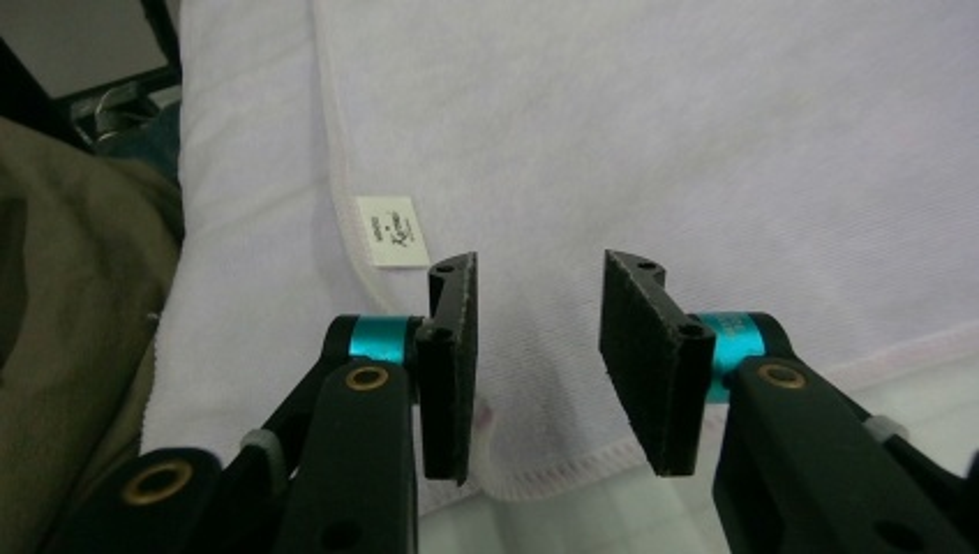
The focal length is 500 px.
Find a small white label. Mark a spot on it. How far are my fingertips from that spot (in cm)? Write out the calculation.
Where the fingertips would meet: at (528, 305), depth ≈ 11.2 cm
Small white label: at (389, 227), depth ≈ 16.1 cm
Ahead = object depth - fingertip depth = 16.1 - 11.2 = 4.9 cm
Right of the fingertips ≈ -4.1 cm
Down from the fingertips ≈ -2.2 cm
Straight-line distance = √(ahead² + right² + down²) = √(4.9² + (-4.1)² + (-2.2)²) = 6.8 cm
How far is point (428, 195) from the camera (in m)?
0.166
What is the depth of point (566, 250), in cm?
14.9
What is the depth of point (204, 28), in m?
0.243
